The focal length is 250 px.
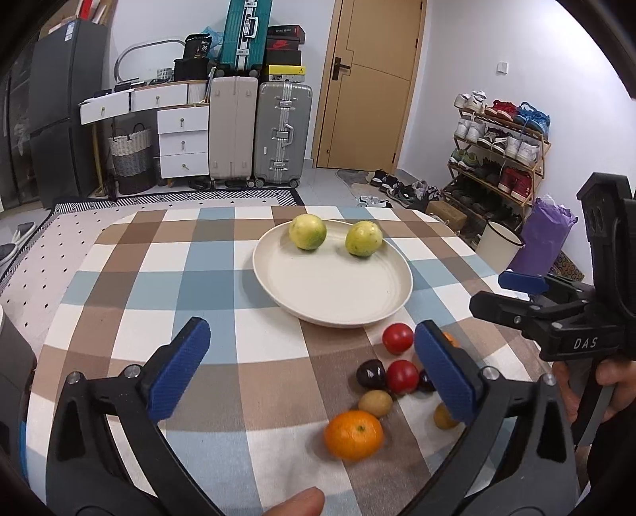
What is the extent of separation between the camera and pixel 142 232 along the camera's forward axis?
32.6cm

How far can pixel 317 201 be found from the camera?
1574 mm

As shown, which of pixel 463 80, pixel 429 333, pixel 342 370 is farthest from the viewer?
pixel 463 80

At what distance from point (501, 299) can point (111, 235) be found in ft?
1.614

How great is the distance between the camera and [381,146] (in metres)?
2.211

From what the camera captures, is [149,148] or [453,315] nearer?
[453,315]

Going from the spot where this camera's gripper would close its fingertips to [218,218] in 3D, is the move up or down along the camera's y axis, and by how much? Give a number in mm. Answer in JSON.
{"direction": "up", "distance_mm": 86}

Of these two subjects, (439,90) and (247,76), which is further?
(439,90)

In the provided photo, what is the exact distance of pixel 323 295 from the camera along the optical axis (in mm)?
276

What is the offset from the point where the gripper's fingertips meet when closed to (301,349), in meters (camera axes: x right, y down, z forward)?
(-0.008, 0.061, 0.086)

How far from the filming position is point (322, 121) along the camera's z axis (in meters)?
1.926

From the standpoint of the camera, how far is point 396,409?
170 millimetres

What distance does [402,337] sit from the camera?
0.210 m

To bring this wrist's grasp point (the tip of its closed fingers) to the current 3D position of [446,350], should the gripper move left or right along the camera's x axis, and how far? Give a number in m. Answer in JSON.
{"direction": "right", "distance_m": 0.053}

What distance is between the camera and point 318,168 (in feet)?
7.099

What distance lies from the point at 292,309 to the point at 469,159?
1656 millimetres

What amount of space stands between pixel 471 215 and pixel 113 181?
257.4 centimetres

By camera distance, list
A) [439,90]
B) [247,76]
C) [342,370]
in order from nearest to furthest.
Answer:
1. [342,370]
2. [247,76]
3. [439,90]

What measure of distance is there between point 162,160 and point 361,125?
5.595 ft

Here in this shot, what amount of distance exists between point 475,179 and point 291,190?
1260 millimetres

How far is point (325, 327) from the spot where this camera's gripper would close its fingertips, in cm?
12.2

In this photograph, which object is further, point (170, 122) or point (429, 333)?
point (170, 122)

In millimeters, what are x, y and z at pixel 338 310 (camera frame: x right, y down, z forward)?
(30, 68, 261)

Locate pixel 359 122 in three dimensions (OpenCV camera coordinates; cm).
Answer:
(44.1, -115.6, 200.6)

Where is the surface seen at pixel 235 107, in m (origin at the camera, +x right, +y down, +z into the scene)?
(-0.460, -0.862, 1.272)

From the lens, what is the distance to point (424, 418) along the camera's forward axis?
161 mm

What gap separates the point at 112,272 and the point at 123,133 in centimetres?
186.5
